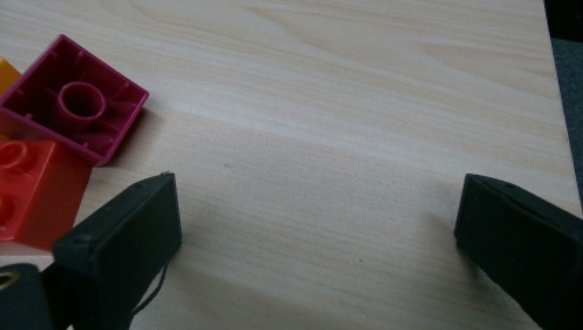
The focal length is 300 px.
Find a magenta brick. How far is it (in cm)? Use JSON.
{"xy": [76, 103], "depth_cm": 10.4}
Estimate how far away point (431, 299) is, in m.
0.090
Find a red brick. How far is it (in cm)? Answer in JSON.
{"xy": [26, 186], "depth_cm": 8.6}
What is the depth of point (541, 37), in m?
0.142
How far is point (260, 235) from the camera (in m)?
0.099
